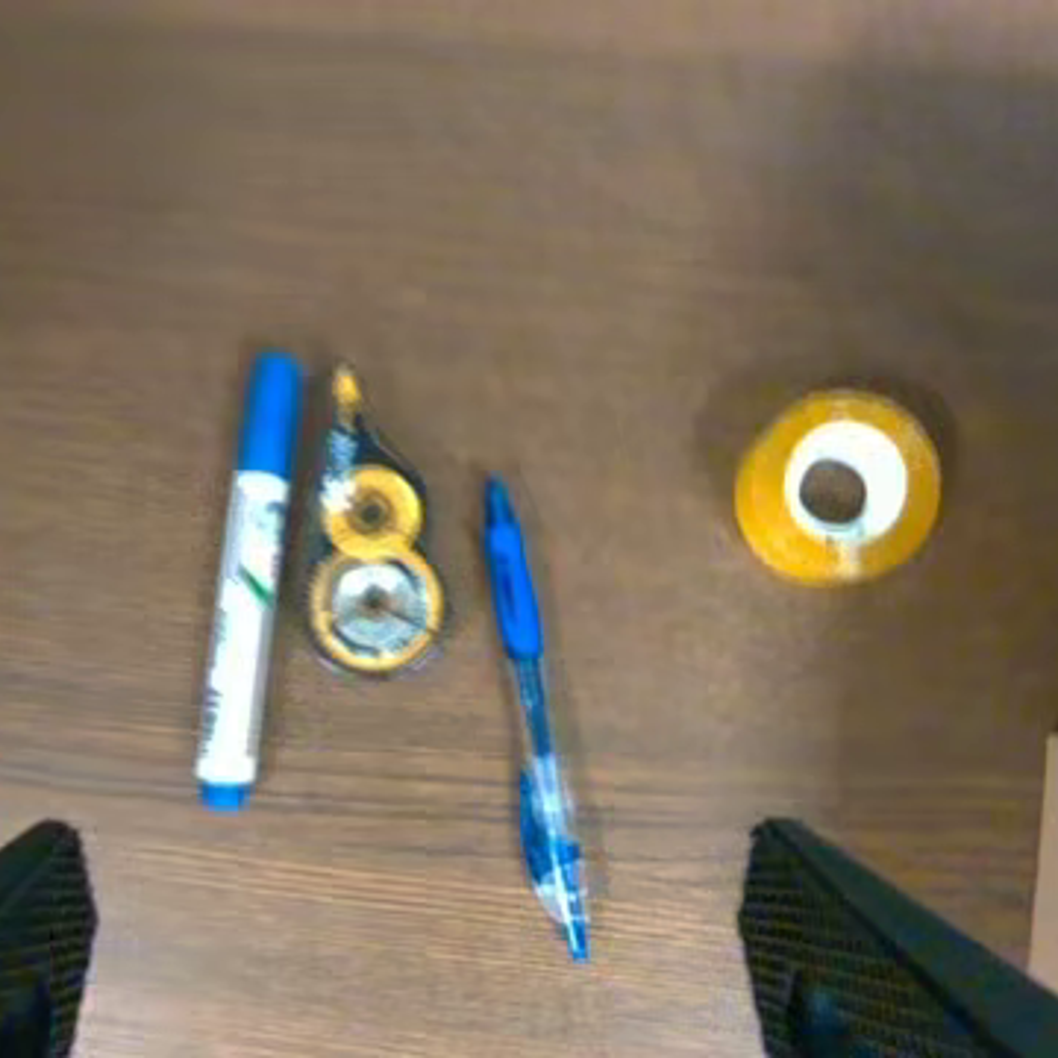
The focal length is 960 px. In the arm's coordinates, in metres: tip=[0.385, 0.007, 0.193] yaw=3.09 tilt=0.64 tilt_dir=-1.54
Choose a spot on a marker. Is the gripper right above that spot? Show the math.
Marker: pixel (271, 412)
Spot straight below the gripper: (466, 758)
Gap right in the image: about -0.061 m
Gap up in the image: about 0.107 m
Image right, in the arm's axes = (cos(yaw), sin(yaw)) = (cos(3.09), sin(3.09)) = (-0.999, 0.052)
Image up, in the arm's axes = (-sin(yaw), cos(yaw)) = (-0.052, -0.999)
Move = gap right * image right + gap up * image up = -0.061 * (-0.999, 0.052) + 0.107 * (-0.052, -0.999) = (0.055, -0.110) m
Goal = tip + move = (0.385, 0.007) + (0.055, -0.110) = (0.440, -0.103) m
Distance to move = sqrt(0.055^2 + (-0.110)^2) = 0.123 m
Lined up (within 0.02 m)? 0.123 >= 0.02, so no
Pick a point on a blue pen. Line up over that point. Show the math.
Blue pen: pixel (548, 821)
Spot straight below the gripper: (466, 758)
Gap right in the image: about 0.025 m
Gap up in the image: about -0.018 m
Image right, in the arm's axes = (cos(yaw), sin(yaw)) = (cos(3.09), sin(3.09)) = (-0.999, 0.052)
Image up, in the arm's axes = (-sin(yaw), cos(yaw)) = (-0.052, -0.999)
Move = gap right * image right + gap up * image up = 0.025 * (-0.999, 0.052) + (-0.018) * (-0.052, -0.999) = (-0.024, 0.019) m
Goal = tip + move = (0.385, 0.007) + (-0.024, 0.019) = (0.361, 0.026) m
Distance to move = sqrt((-0.024)^2 + 0.019^2) = 0.031 m
Lined up before moving (within 0.02 m)? 0.031 >= 0.02, so no
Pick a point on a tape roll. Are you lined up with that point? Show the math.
Tape roll: pixel (841, 539)
Spot straight below the gripper: (466, 758)
Gap right in the image: about 0.112 m
Gap up in the image: about 0.065 m
Image right, in the arm's axes = (cos(yaw), sin(yaw)) = (cos(3.09), sin(3.09)) = (-0.999, 0.052)
Image up, in the arm's axes = (-sin(yaw), cos(yaw)) = (-0.052, -0.999)
Move = gap right * image right + gap up * image up = 0.112 * (-0.999, 0.052) + 0.065 * (-0.052, -0.999) = (-0.115, -0.059) m
Goal = tip + move = (0.385, 0.007) + (-0.115, -0.059) = (0.270, -0.052) m
Distance to move = sqrt((-0.115)^2 + (-0.059)^2) = 0.129 m
Lined up (within 0.02 m)? 0.129 >= 0.02, so no
